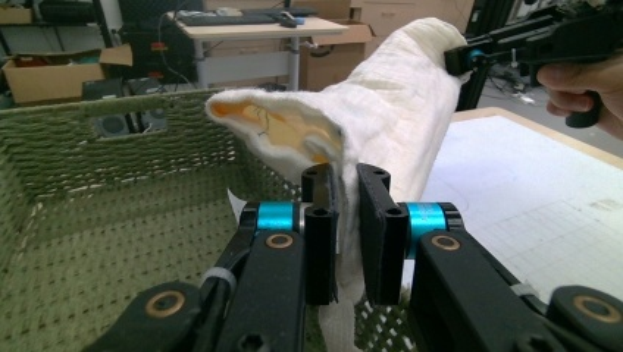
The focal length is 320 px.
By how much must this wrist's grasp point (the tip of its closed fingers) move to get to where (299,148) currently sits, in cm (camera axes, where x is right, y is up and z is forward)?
(-1.6, 1.8, 3.0)

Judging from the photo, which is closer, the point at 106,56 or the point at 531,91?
the point at 106,56

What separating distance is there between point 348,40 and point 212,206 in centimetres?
228.7

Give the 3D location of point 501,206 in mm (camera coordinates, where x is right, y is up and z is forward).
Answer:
(263, -43, 435)

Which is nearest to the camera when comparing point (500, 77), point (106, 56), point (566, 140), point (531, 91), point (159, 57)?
point (566, 140)

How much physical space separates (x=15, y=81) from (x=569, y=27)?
8.745 ft

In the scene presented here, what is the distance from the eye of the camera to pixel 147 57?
2346 millimetres

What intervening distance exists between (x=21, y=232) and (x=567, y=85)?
54.6 centimetres

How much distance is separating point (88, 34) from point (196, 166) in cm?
271.8

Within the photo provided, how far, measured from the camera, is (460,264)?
2.45 inches

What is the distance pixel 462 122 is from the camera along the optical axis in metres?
0.677

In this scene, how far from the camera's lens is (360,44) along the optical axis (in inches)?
97.41

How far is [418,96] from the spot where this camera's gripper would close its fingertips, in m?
0.143

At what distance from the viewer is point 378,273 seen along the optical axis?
0.081 meters

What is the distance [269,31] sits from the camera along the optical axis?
1.458 metres

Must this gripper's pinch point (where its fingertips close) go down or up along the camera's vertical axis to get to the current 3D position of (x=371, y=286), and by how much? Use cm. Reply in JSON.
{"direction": "down", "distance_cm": 2.4}

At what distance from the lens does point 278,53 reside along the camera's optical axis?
77.17 inches

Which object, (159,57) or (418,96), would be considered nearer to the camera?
(418,96)

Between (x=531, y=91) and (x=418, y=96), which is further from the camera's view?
(x=531, y=91)

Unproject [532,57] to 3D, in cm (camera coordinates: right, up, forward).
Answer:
(17.8, 9.4, 25.3)

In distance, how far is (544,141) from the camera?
2.030 feet

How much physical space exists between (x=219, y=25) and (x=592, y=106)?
1.516 m

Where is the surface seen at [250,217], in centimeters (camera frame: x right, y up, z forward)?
(-1.6, -1.1, 8.5)

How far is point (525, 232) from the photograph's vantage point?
1.290 feet

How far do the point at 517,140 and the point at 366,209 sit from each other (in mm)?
663

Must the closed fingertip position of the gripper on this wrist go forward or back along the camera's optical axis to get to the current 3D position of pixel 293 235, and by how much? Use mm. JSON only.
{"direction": "back", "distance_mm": 41}

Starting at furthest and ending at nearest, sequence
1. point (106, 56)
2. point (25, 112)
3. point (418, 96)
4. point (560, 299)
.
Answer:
point (106, 56)
point (25, 112)
point (418, 96)
point (560, 299)
